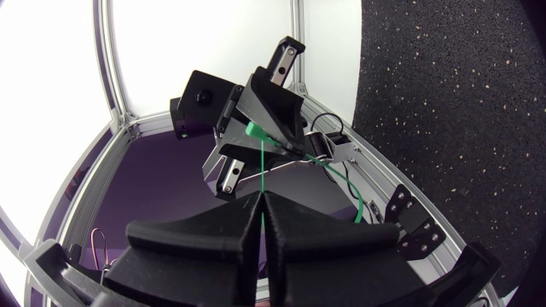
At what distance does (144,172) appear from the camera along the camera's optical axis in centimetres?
167.4

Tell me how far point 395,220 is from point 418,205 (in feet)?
0.257

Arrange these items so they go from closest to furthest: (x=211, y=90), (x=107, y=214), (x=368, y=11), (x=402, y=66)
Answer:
(x=211, y=90)
(x=402, y=66)
(x=368, y=11)
(x=107, y=214)

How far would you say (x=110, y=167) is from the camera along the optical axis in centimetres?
49.4

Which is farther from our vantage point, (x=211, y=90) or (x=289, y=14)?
(x=289, y=14)

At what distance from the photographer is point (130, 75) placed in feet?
1.977

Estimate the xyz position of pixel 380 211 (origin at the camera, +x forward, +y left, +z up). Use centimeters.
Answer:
(43.2, -30.9, -18.3)

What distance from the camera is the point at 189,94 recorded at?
0.684ft

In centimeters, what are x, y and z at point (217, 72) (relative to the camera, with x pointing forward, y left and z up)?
(70.8, 18.4, 28.1)

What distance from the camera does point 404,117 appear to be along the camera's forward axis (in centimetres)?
31.0

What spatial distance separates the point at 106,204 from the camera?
1.311 metres

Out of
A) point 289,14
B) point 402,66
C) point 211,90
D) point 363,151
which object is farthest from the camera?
point 289,14

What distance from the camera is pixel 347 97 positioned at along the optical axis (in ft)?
1.669

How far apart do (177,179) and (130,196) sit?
50.7 centimetres

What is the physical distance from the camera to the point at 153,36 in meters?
0.557

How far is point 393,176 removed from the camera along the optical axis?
0.339m

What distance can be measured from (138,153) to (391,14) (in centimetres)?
236.8

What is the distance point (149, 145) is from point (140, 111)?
155.2 centimetres

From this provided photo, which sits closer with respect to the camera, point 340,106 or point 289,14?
point 340,106

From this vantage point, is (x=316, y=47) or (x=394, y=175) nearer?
(x=394, y=175)

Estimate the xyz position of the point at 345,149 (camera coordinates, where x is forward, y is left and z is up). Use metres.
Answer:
(0.470, -0.209, -0.015)

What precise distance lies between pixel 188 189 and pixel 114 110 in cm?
110.9

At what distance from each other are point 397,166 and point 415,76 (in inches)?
7.73
